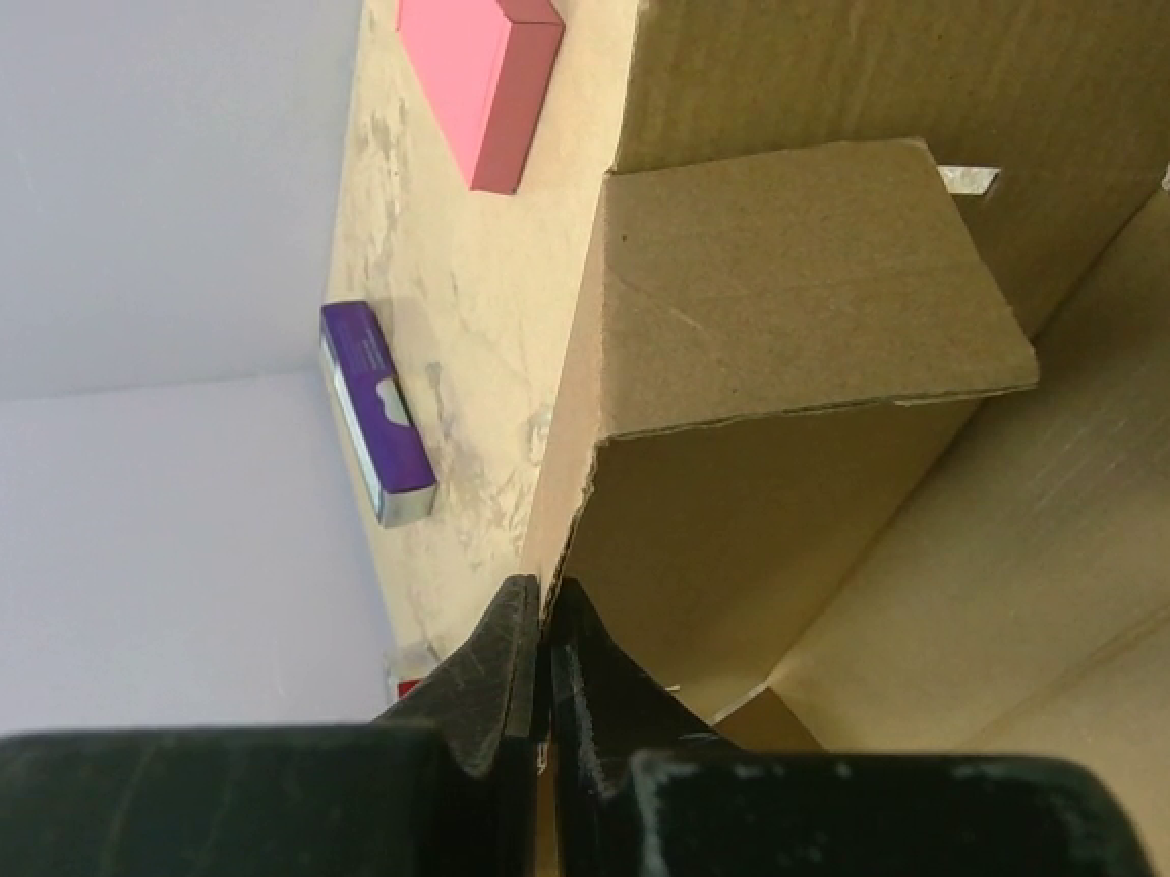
Could you figure out which of the box near <481, 55> and the small purple packet is farther away?
That's the small purple packet.
Does the small purple packet measure less than 3 cm from side to side? (yes/no)
no
What's the spatial distance between the small purple packet near <399, 479> and the box near <481, 55>?
I'd say 31.0 cm.
